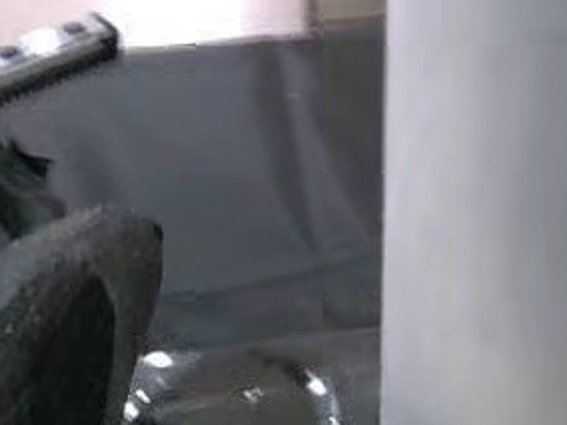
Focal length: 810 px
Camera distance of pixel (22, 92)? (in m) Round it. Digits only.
0.21

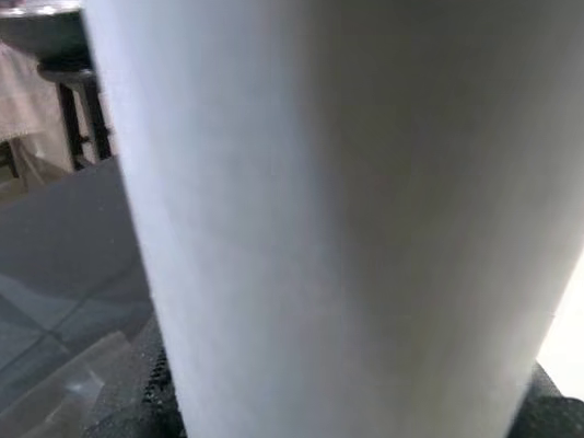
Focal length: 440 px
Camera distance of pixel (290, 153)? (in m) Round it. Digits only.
0.04

